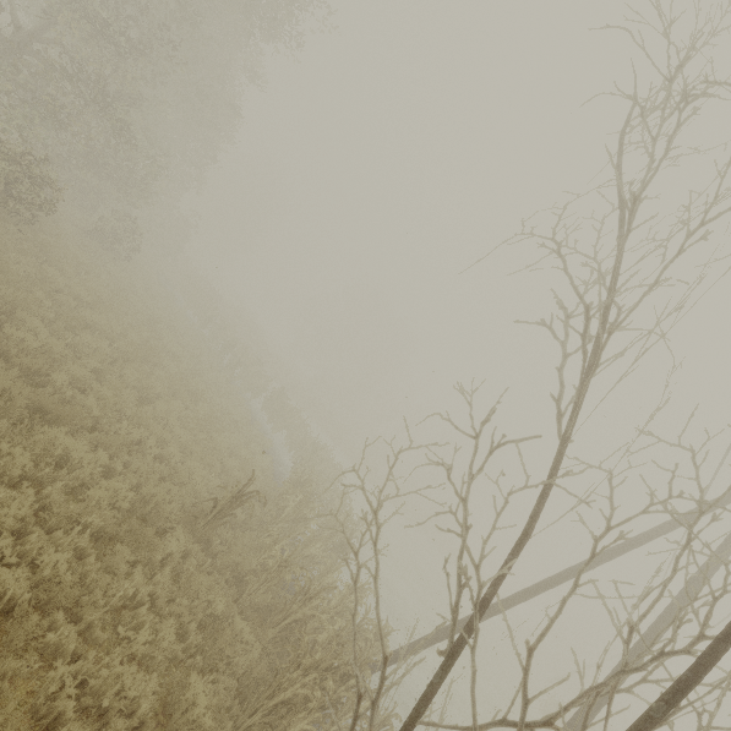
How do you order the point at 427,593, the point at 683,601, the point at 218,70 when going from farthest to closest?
the point at 427,593 > the point at 218,70 > the point at 683,601

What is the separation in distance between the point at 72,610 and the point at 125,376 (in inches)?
274

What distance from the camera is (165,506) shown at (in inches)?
305

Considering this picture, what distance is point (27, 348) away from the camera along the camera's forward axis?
8.04 meters

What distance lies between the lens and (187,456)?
1102 cm

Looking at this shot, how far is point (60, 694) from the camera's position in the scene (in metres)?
4.29

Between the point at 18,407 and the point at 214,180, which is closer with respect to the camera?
the point at 18,407

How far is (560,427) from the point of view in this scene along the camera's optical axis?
15.3ft

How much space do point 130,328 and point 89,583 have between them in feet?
33.4

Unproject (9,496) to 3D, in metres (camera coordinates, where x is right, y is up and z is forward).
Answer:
(-4.94, -1.82, 5.48)

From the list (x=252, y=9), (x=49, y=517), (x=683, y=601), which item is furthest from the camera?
(x=252, y=9)

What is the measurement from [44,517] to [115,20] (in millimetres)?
16007

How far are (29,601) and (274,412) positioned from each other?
17336 mm

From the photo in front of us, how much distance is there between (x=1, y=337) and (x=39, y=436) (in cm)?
315

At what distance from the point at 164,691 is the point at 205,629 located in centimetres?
112

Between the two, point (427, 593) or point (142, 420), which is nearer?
point (142, 420)

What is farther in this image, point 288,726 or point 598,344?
point 288,726

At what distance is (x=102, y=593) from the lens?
554cm

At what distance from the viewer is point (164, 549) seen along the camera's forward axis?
23.8ft

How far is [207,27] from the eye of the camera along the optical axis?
1902 cm
